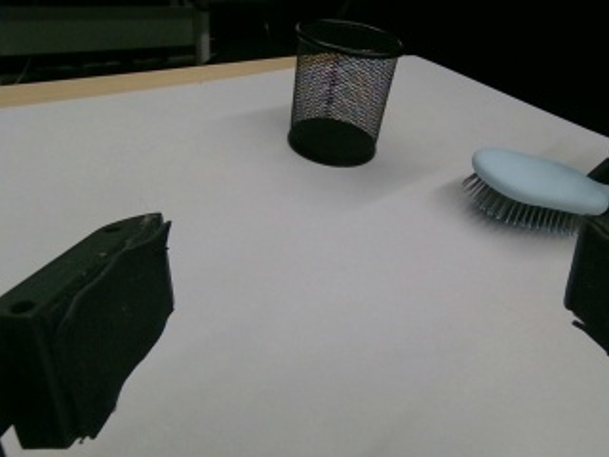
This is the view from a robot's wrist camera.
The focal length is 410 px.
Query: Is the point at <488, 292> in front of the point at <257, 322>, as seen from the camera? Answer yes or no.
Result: no
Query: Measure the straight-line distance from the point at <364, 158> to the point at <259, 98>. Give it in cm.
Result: 15.5 centimeters
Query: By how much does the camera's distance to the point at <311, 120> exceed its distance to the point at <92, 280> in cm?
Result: 27.4 centimeters
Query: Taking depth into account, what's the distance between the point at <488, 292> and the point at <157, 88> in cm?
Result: 37.3 centimeters
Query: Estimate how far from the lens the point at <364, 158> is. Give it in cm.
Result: 36.8 centimeters
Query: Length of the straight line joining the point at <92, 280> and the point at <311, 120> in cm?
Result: 29.4 centimeters
